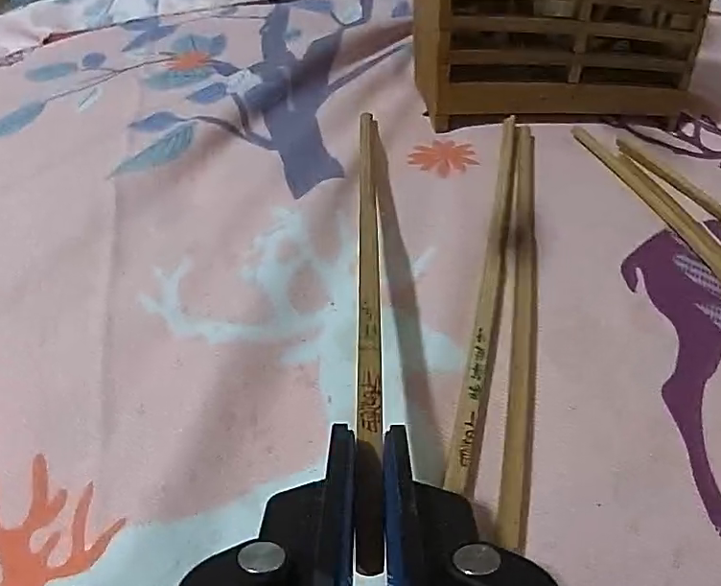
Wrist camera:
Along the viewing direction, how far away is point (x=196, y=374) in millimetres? The camera is 176 mm from point (x=196, y=374).
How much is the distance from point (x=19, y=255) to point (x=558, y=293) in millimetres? It's about 211 mm.
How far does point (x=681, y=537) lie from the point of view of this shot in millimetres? About 137 mm.
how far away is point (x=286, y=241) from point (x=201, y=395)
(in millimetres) Approximately 69 mm.
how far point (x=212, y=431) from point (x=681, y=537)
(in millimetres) About 138 mm apart.
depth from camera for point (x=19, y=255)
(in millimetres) Roughly 215 mm from the viewpoint.
